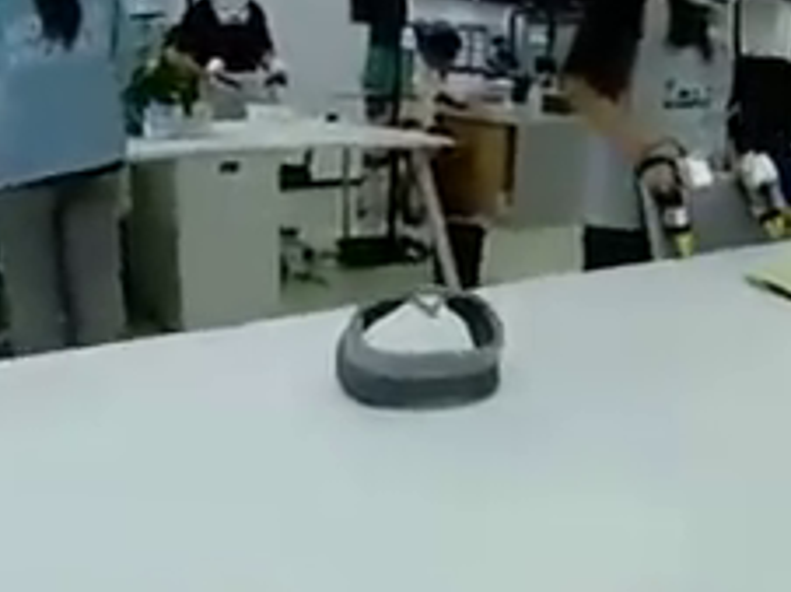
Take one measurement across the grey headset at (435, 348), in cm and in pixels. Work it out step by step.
Physical size ≈ 16.0 cm
Edges: (337, 348), (502, 348)
Size in pixels = 502 − 337 = 165 px
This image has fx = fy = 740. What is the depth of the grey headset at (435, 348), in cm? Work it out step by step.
Depth = focal length × physical size / size in pixels = 740 × 16.0 / 165 = 71.8 cm
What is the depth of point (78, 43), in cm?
160.2
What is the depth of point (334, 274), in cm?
370.7
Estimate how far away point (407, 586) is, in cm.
46.4
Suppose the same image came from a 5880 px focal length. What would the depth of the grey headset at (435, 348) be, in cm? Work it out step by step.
Depth = focal length × physical size / size in pixels = 5880 × 16.0 / 165 = 570.2 cm
